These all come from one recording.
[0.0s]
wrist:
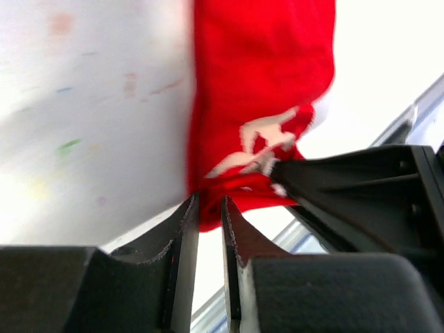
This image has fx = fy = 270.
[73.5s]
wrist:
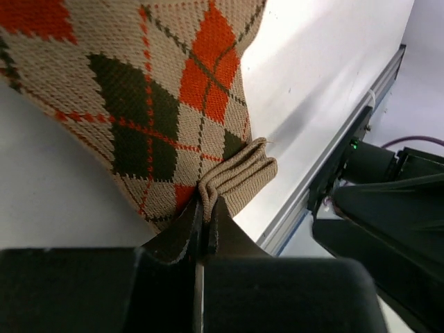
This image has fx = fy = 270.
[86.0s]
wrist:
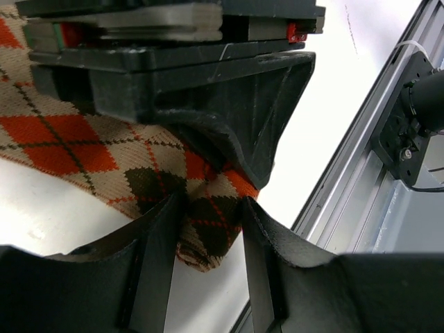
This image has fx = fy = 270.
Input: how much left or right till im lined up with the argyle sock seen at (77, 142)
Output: 7.2cm left
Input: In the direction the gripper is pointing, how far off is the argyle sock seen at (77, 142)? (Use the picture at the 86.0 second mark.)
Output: 2.1cm
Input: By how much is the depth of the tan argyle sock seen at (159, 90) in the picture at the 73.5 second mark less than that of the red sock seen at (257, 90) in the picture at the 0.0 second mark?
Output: 3.6cm
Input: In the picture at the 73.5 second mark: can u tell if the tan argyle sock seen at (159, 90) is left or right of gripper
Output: left
